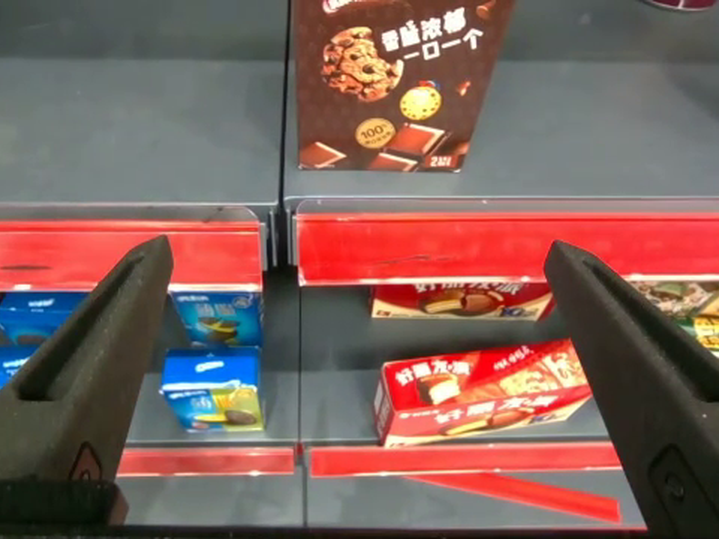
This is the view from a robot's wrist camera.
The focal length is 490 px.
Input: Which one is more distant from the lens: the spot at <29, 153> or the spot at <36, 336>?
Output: The spot at <36, 336>
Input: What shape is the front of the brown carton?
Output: Rectangular
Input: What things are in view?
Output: Snack boxes, shelves, red shelf strips, gripper fingers
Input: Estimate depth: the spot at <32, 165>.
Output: About 26.5 cm
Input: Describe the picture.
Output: A gripper's two dark fingers reach toward grey store shelves with red edge strips, holding brown, blue and red boxes of snacks.
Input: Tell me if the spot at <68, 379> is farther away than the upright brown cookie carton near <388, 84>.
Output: No
